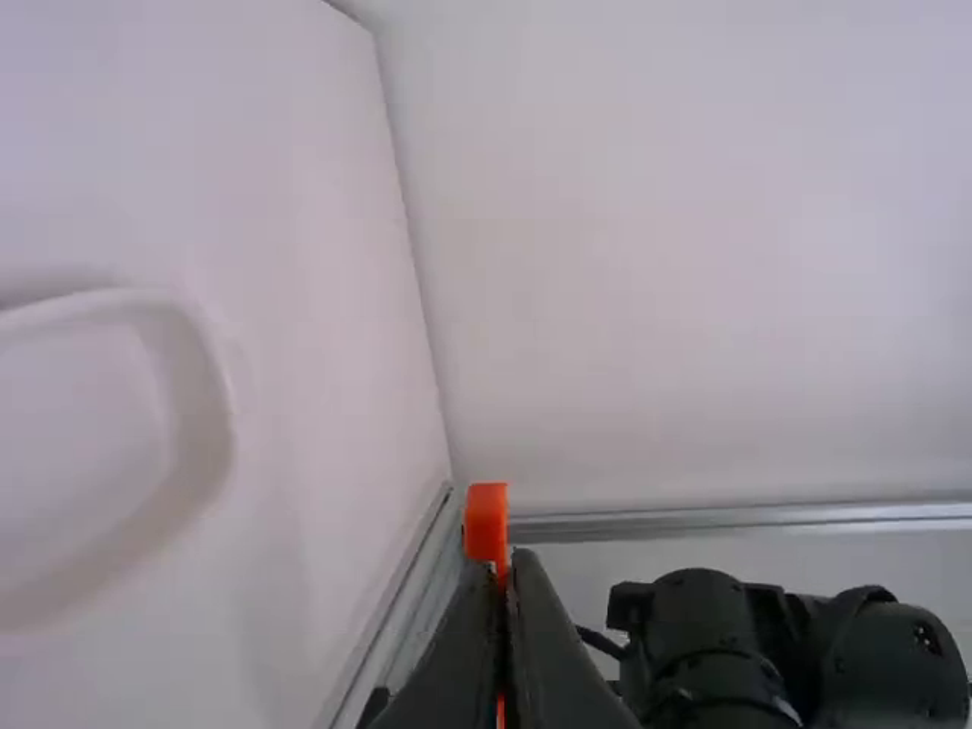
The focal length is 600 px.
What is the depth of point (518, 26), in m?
0.795
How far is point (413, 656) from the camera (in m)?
0.679
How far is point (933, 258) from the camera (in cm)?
79.6
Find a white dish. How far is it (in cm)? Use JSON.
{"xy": [116, 424], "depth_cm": 34.3}
